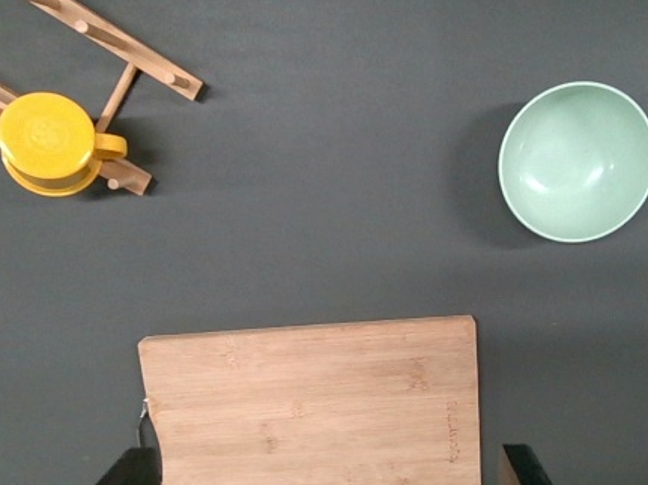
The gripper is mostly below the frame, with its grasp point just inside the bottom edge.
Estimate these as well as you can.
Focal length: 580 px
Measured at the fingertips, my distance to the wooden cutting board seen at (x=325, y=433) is 43.7 centimeters.
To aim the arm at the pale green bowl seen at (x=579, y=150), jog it 20.1 centimeters right and 13.2 centimeters up.
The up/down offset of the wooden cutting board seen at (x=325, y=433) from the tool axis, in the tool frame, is 14.6 centimeters down.
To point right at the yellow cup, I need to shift 22.8 centimeters left and 12.2 centimeters up.
